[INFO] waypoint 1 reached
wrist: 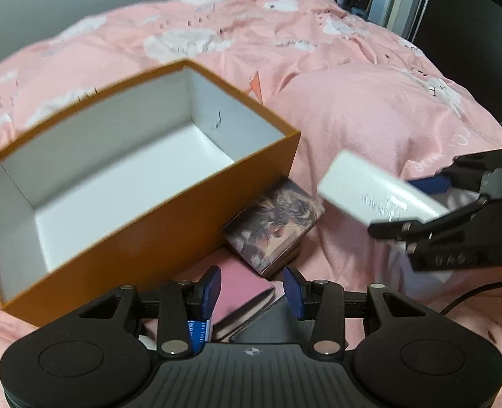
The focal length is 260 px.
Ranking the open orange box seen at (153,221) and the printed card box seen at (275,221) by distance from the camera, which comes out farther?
printed card box
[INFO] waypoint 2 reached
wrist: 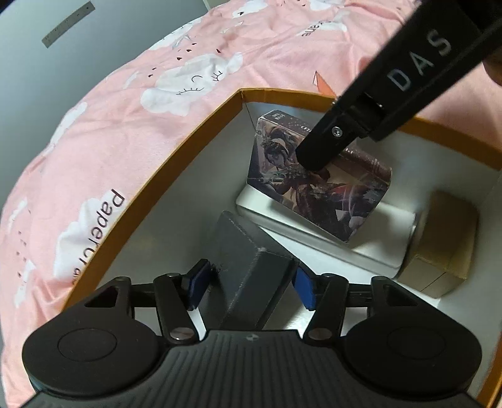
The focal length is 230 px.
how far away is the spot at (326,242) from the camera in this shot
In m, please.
0.184
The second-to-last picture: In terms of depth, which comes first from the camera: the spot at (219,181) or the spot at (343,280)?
spot at (219,181)
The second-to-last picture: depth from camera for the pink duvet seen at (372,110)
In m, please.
0.271
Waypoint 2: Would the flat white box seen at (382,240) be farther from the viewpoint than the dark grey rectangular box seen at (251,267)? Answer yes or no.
Yes
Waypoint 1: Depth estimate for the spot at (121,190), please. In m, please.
0.311
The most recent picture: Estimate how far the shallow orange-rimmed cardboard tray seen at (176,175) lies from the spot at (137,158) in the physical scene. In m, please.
0.131
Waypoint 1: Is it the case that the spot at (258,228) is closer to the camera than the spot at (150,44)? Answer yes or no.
Yes
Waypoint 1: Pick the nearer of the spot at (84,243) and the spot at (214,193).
spot at (214,193)
